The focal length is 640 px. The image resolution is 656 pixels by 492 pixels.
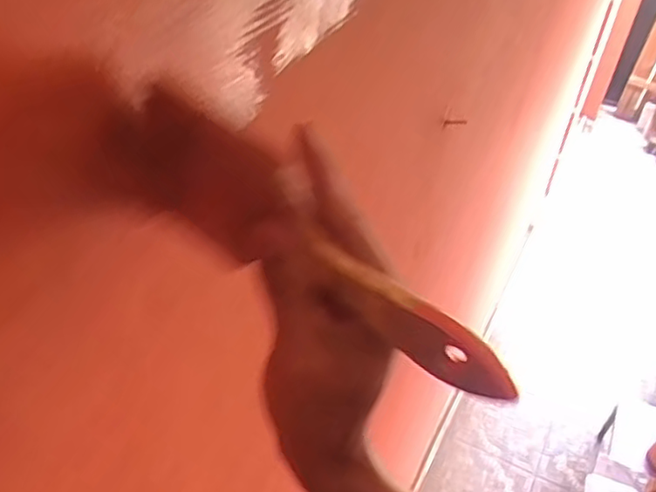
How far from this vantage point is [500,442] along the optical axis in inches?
108.83

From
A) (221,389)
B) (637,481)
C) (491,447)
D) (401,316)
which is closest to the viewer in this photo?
(401,316)

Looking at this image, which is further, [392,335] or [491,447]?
[491,447]

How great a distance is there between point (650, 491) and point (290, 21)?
240.1cm

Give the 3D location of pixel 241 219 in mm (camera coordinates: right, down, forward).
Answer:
(-38, -12, 280)

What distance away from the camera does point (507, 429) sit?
2.789 m

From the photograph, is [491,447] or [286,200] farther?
[491,447]

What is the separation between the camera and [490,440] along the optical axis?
9.052 ft

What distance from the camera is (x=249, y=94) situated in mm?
398

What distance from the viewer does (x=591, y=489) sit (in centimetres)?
224.9

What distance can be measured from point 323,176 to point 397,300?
0.060 metres

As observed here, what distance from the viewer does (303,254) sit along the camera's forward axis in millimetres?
263

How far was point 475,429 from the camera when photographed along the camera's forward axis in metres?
2.775

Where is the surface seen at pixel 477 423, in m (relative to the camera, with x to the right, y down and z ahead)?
(0.641, 0.762, 2.780)

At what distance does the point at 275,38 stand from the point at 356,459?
255mm

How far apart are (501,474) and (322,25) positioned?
2624 mm

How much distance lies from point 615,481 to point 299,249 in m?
2.420

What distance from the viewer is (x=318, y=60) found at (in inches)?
36.98

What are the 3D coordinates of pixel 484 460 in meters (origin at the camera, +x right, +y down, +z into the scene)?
(0.657, 0.901, 2.725)

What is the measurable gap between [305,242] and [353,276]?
24 millimetres

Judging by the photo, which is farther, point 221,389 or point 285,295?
point 221,389

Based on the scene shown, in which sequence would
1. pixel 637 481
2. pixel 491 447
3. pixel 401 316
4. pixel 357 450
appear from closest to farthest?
pixel 401 316, pixel 357 450, pixel 637 481, pixel 491 447

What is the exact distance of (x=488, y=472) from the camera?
2.701 meters
